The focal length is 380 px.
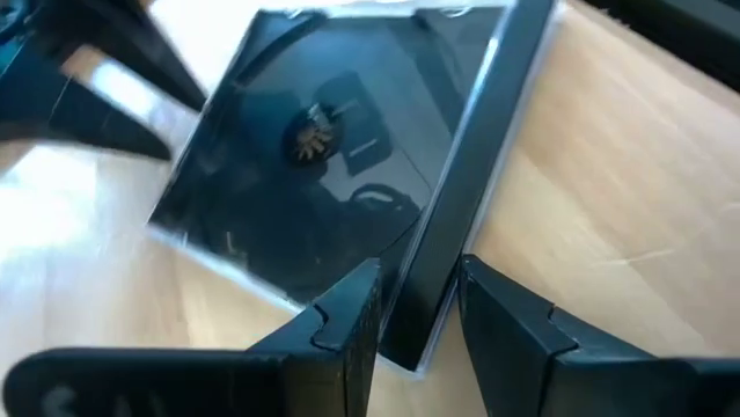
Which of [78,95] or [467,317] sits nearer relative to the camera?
[467,317]

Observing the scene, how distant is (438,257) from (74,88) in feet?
0.50

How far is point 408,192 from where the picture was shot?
12.3 cm

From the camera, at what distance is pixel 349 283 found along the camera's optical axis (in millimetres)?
87

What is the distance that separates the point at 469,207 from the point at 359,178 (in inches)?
1.58

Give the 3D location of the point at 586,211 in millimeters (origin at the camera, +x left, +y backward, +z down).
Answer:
(-60, -102, 1)

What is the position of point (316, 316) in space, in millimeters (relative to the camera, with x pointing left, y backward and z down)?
(10, -70, 20)

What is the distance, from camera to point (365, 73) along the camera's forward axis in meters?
0.14

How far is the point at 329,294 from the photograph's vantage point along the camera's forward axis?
0.08m

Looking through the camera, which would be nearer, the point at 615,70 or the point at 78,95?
the point at 615,70

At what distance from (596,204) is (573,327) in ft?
0.16

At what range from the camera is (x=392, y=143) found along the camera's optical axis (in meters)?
0.13

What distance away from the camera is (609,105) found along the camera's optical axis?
108mm

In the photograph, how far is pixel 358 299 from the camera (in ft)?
0.26

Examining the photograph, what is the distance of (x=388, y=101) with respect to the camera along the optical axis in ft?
0.45

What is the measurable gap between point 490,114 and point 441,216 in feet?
0.12

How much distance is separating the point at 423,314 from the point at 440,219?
1.14 inches

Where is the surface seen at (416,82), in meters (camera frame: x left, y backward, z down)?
(-0.016, -0.134, -0.045)

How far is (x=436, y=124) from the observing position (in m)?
0.12

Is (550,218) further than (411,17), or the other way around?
(411,17)
